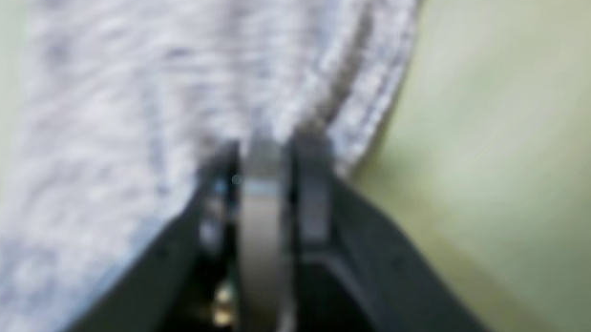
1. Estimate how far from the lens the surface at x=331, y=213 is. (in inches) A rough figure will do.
Approximately 4 inches.
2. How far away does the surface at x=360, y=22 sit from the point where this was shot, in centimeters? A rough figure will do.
Its depth is about 13 centimeters.
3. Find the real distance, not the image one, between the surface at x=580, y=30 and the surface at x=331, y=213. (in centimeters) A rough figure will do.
Straight line: 9 centimeters.
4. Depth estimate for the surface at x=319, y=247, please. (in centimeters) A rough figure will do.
The surface at x=319, y=247 sits about 9 centimeters away.
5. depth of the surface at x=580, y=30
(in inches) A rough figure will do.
5 inches from the camera.
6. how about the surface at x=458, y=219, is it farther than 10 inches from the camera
no
